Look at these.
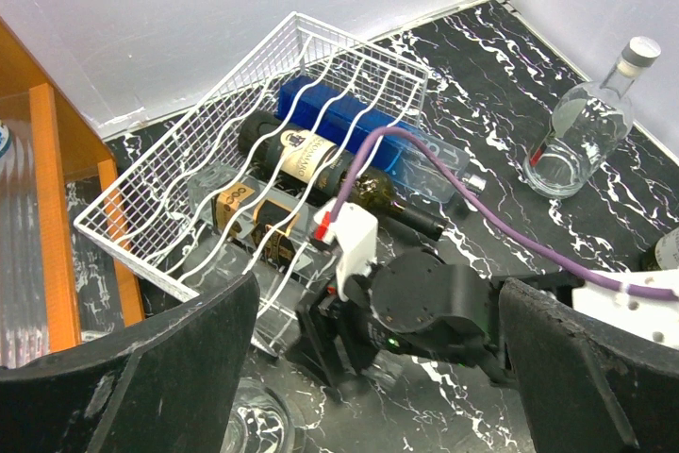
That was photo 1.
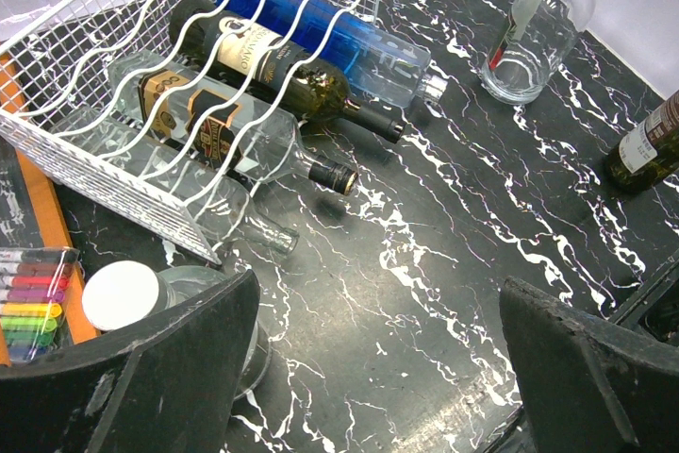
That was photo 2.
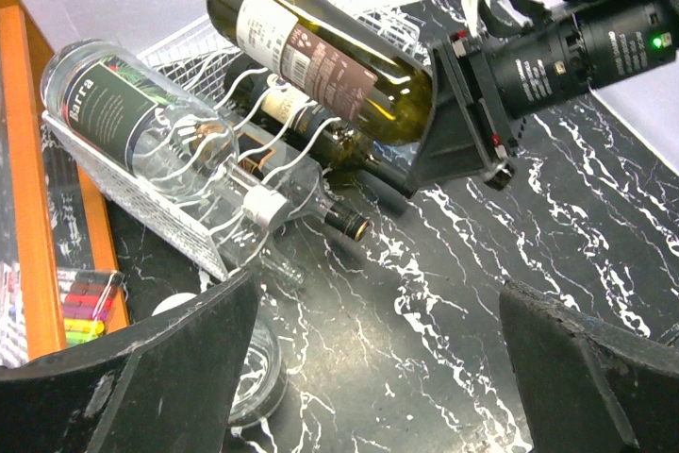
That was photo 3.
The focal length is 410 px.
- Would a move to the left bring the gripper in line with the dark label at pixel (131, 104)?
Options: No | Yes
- Yes
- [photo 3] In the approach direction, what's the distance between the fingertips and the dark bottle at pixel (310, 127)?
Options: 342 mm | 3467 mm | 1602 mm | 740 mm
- 342 mm
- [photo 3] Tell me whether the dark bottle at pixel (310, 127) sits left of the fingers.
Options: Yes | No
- Yes
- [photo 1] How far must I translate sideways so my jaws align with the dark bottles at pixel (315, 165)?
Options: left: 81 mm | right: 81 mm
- left: 81 mm
